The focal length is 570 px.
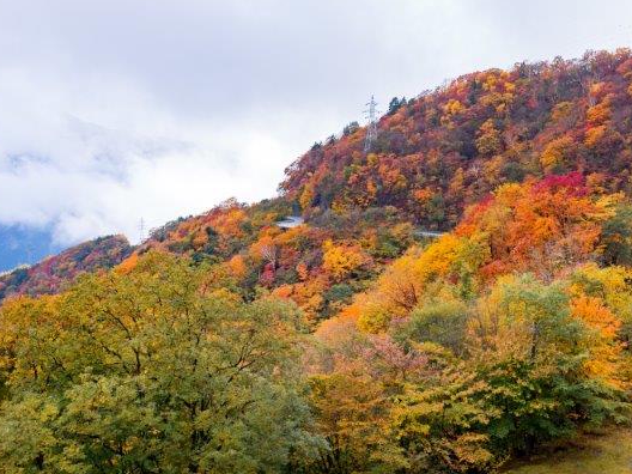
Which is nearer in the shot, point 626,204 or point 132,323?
point 132,323

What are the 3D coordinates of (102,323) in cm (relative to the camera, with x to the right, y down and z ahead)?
(-663, 279, 1930)

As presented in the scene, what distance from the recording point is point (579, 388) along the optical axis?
22.3 meters

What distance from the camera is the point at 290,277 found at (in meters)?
69.0

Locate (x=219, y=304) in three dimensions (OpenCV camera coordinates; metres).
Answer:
(-2.90, 2.15, 18.51)

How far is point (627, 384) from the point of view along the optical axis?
2520 cm

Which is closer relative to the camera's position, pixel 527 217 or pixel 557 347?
pixel 557 347

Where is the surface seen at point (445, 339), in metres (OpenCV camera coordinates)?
(5.89, 4.60, 24.74)

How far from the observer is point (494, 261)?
4147cm

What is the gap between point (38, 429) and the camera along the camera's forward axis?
1670cm

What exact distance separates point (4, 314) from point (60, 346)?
5.13 meters

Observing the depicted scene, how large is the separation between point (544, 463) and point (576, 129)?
64.0 metres

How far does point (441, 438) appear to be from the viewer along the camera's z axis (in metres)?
21.8

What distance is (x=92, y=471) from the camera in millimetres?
17666

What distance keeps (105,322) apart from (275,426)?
6.43 metres

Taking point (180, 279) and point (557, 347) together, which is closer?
point (180, 279)

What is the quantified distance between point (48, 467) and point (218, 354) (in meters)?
5.47

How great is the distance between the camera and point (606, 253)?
44291mm

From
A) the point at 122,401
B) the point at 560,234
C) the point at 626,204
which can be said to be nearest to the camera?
the point at 122,401

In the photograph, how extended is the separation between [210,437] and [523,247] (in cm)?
2960

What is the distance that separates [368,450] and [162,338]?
28.6 feet

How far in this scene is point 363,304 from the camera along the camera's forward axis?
4025 cm

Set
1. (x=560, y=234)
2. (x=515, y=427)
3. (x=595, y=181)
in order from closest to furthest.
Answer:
(x=515, y=427) < (x=560, y=234) < (x=595, y=181)
